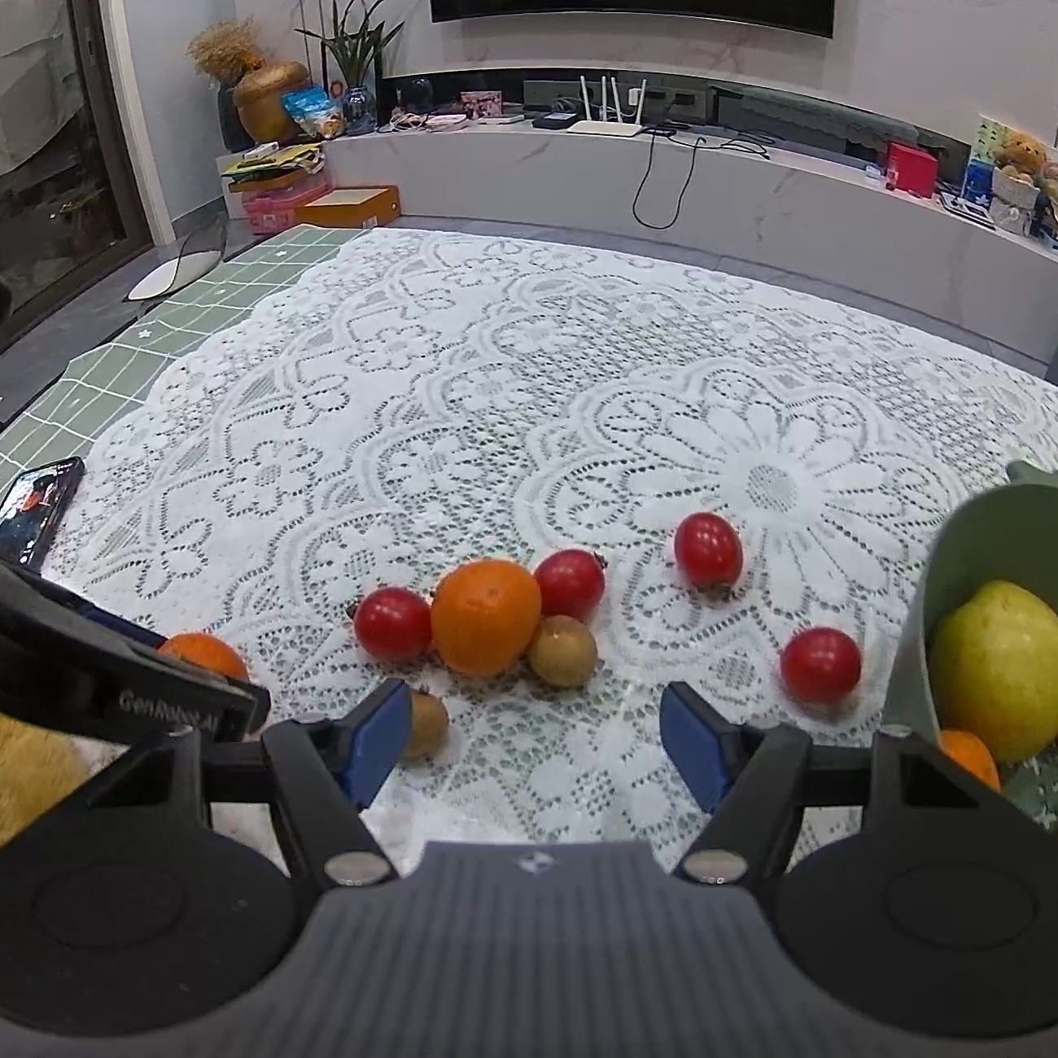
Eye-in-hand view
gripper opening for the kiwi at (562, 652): 2.5 centimetres
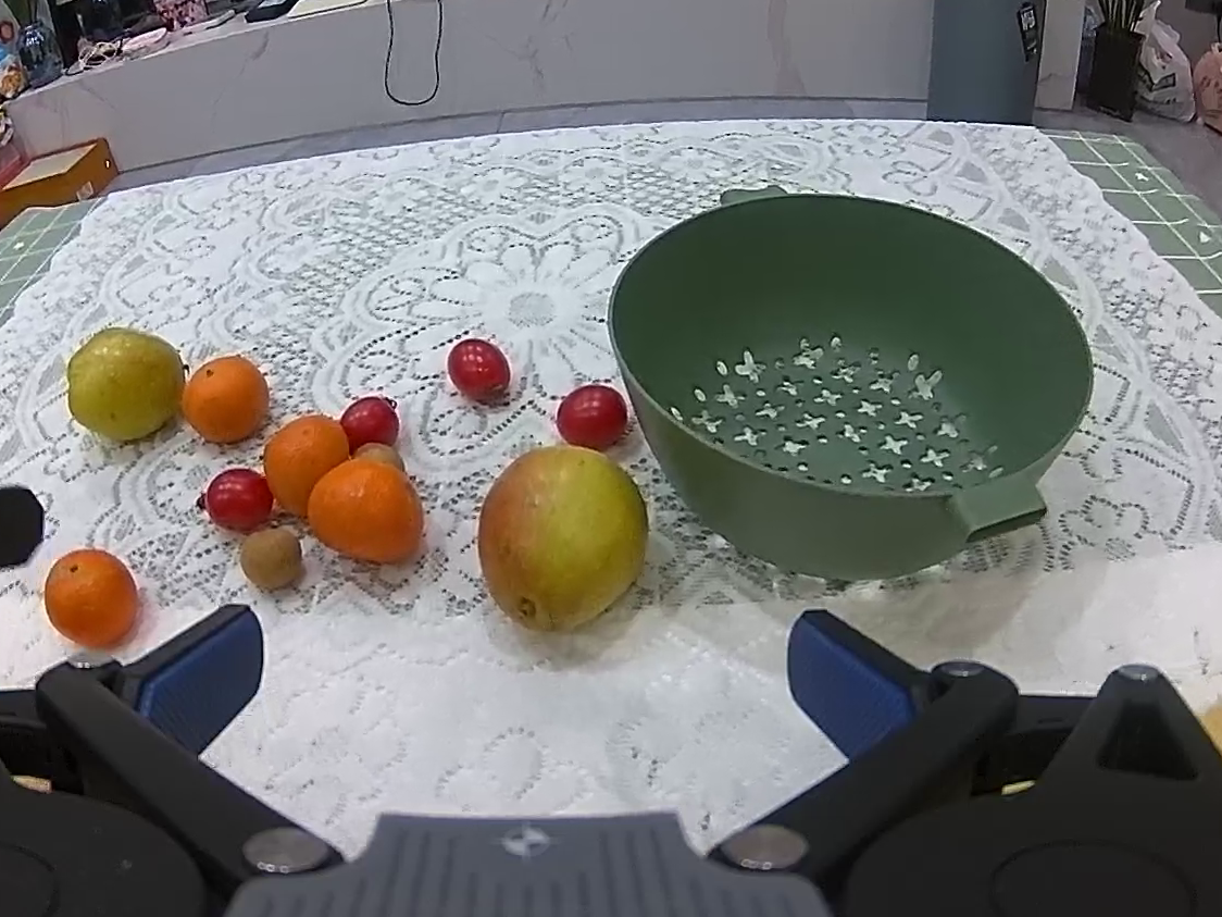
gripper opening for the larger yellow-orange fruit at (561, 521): 6.1 centimetres
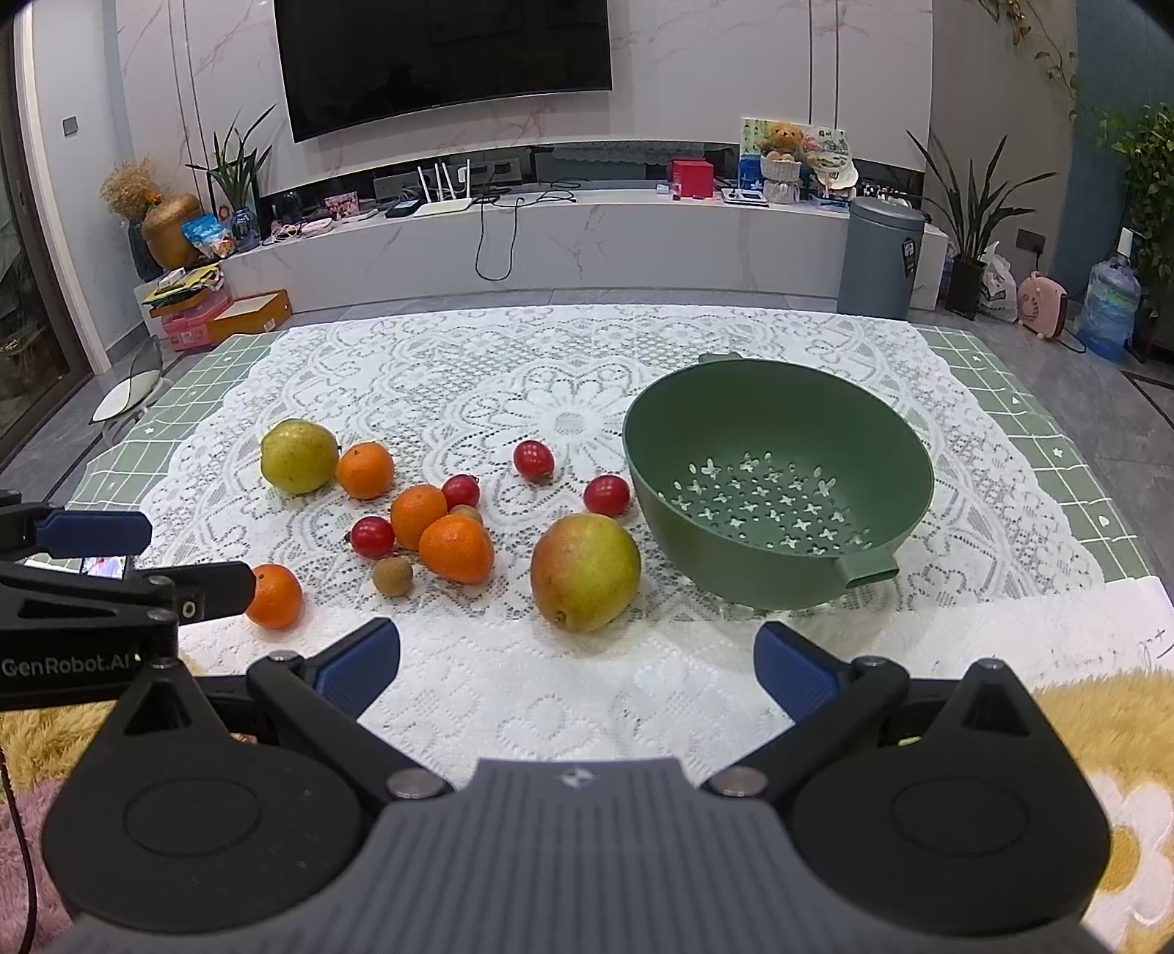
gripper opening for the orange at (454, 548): 4.8 centimetres
